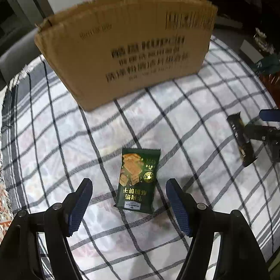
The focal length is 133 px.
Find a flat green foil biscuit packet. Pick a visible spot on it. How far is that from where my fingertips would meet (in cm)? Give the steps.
Where the fingertips would meet: at (129, 181), depth ≈ 13.1 cm
Flat green foil biscuit packet: at (138, 181), depth ≈ 16.5 cm
Forward = object depth − fingertip depth = 16.5 − 13.1 = 3.4 cm
Right of the fingertips ≈ 1.2 cm
Down from the fingertips ≈ 1.0 cm
Total distance = √(forward² + right² + down²) = √(3.4² + 1.2² + 1.0²) = 3.7 cm
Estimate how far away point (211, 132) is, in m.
0.18
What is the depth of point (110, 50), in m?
0.12
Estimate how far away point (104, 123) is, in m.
0.20
